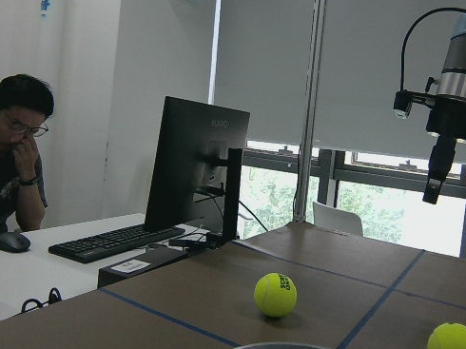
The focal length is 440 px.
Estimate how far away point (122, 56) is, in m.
2.326
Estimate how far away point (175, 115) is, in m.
1.031
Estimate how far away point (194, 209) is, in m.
1.188
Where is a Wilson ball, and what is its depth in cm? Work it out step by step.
Position in the image: (275, 294)
Edge pixels: (275, 273), (275, 317)
Size in pixels = 317 - 273 = 44 px
Actual size ~ 6.5 cm
Distance = focal length * actual size / size in pixels = 440 * 6.5 / 44 = 65.0 cm
